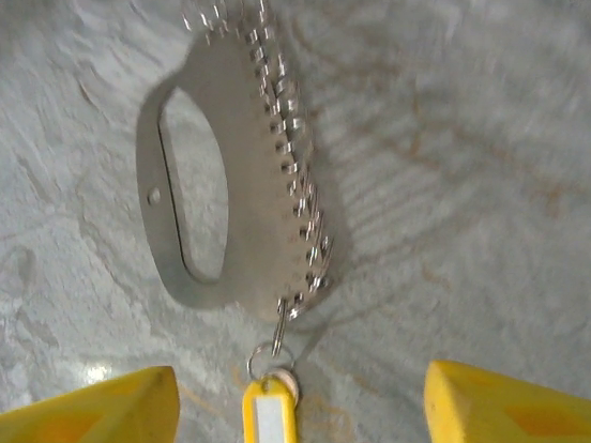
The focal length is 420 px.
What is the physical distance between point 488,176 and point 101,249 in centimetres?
18.2

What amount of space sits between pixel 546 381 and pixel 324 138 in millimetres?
120

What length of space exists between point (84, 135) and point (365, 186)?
16.4 cm

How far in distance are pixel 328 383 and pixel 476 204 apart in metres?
0.09

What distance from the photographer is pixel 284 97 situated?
19.0cm

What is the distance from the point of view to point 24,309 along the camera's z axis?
0.734 feet

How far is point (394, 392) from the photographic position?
14.8 cm

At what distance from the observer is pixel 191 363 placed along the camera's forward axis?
180 mm

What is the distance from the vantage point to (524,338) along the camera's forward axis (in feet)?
0.45

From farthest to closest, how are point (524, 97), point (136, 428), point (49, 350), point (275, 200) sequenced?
point (49, 350) → point (275, 200) → point (524, 97) → point (136, 428)

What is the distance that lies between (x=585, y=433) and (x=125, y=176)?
0.21 metres

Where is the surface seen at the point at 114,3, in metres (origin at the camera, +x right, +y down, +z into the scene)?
(-0.108, -0.129, 0.247)

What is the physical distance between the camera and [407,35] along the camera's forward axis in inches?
6.86

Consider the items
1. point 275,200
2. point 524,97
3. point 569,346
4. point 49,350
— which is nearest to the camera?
point 569,346

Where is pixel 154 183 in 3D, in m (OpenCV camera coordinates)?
(-0.070, -0.019, 0.208)

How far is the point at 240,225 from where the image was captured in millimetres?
184

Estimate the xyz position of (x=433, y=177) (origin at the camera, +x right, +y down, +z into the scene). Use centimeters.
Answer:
(5.2, -1.7, 15.8)

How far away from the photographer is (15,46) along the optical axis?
27.5cm

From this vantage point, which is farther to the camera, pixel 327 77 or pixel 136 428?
pixel 327 77

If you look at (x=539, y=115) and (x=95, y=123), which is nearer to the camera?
(x=539, y=115)

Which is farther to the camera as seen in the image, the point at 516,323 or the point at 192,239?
the point at 192,239

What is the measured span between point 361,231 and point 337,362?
0.05m

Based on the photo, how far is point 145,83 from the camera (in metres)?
0.23
